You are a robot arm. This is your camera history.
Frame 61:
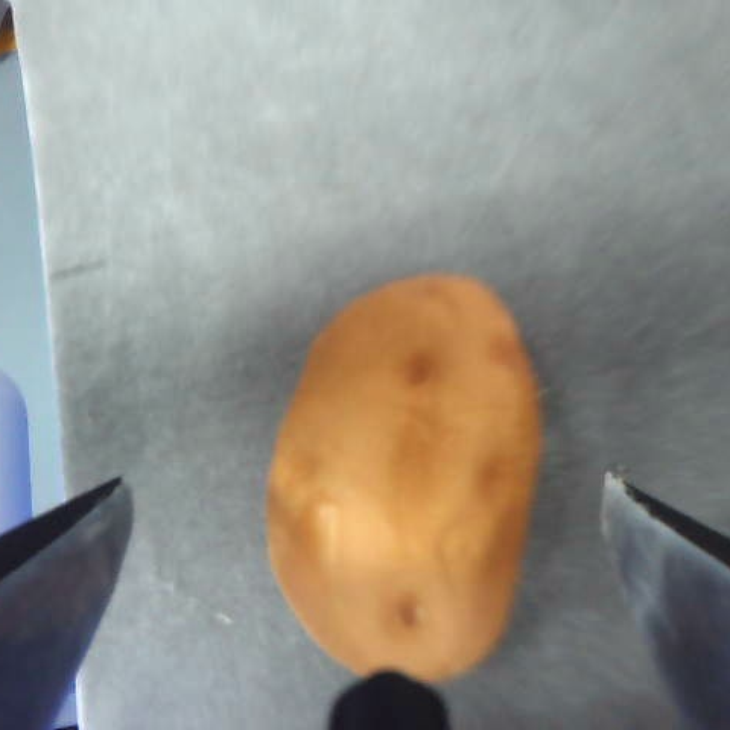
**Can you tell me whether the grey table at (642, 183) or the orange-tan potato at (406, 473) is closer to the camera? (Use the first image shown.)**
The orange-tan potato

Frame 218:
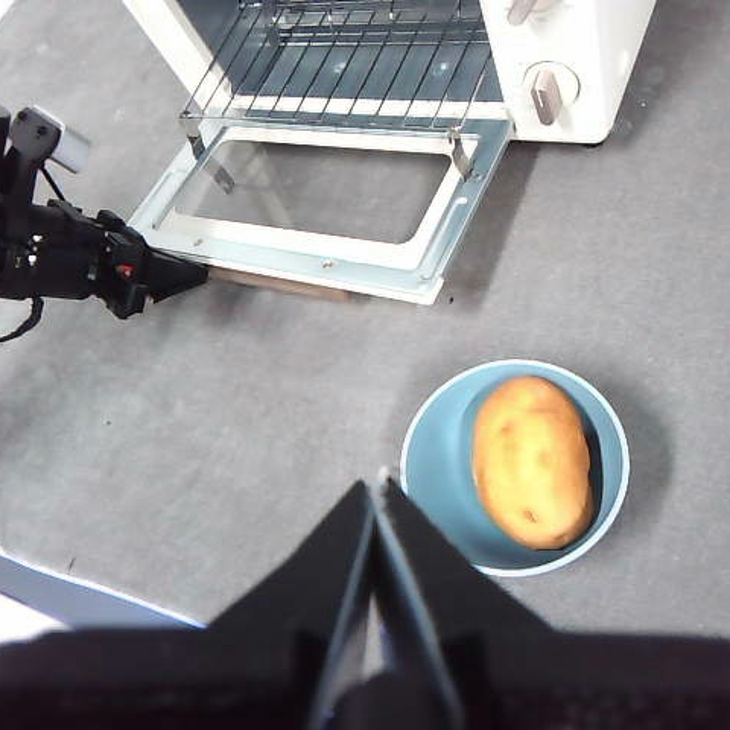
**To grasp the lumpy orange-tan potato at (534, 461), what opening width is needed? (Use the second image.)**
2.5 inches

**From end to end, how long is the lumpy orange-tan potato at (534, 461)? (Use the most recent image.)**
3.7 inches

